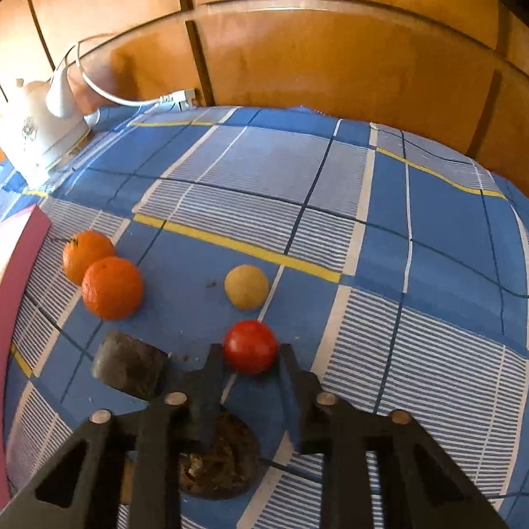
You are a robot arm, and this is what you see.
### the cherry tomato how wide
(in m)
It's about 0.025 m across.

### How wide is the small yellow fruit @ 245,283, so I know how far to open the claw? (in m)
Roughly 0.023 m.

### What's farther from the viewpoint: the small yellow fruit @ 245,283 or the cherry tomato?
The small yellow fruit is the farther one.

